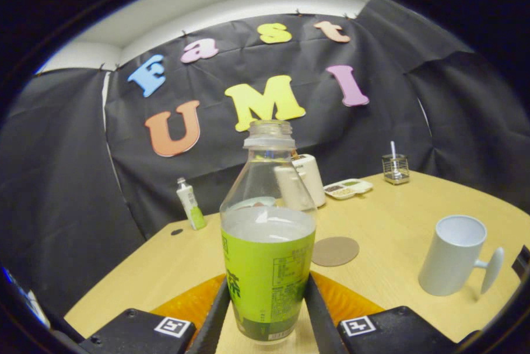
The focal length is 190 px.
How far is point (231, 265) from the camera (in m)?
0.106
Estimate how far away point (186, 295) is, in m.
0.099
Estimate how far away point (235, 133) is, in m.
0.801
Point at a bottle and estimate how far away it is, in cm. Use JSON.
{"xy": [267, 243], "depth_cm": 9.4}
